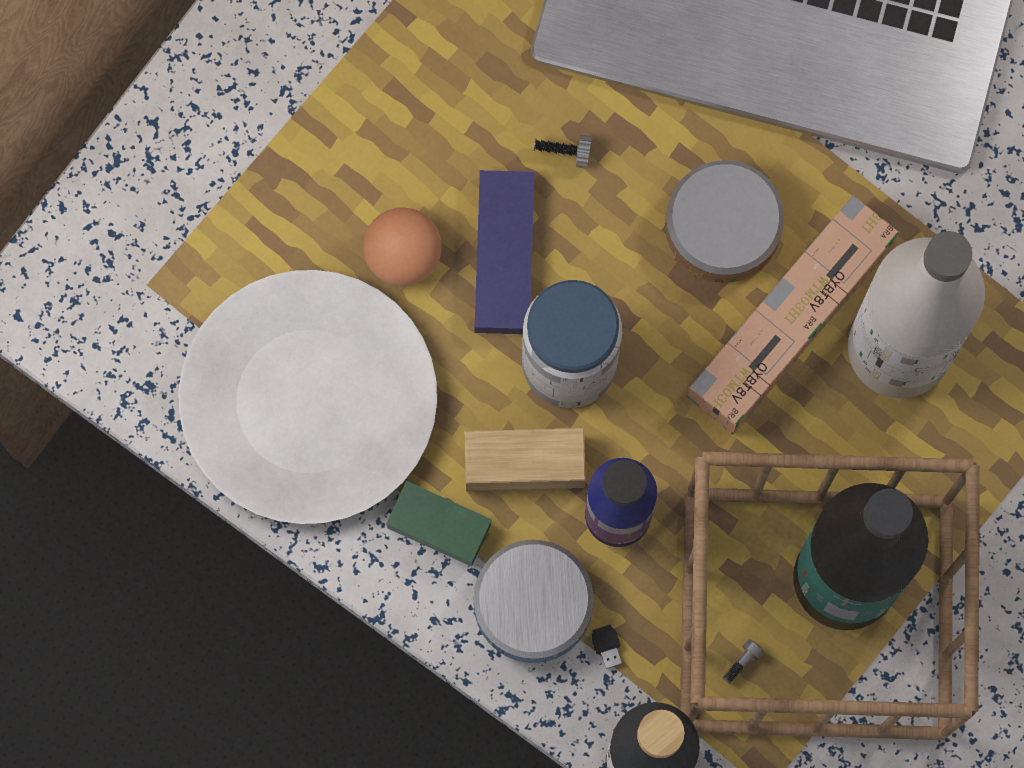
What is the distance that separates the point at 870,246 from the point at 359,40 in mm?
407

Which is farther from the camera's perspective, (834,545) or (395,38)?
(395,38)

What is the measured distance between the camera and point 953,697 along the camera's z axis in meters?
2.659

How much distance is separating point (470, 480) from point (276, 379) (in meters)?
0.164

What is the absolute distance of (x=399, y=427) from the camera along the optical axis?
2.682 meters

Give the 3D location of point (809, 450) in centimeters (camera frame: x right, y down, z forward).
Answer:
(21.5, 4.8, 269.2)

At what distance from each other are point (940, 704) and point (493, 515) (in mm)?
373

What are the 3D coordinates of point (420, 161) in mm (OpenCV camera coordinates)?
(-67, -163, 2732)

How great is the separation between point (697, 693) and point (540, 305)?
292 mm

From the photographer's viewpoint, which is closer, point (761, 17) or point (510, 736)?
point (761, 17)

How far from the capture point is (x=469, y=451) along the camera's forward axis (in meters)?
2.656

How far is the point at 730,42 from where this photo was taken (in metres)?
2.738

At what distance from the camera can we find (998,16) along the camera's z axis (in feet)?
8.997

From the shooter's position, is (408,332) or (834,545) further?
(408,332)

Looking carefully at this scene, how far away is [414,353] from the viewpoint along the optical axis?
105.69 inches

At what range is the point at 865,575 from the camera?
2.465m

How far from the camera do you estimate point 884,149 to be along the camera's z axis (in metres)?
2.724
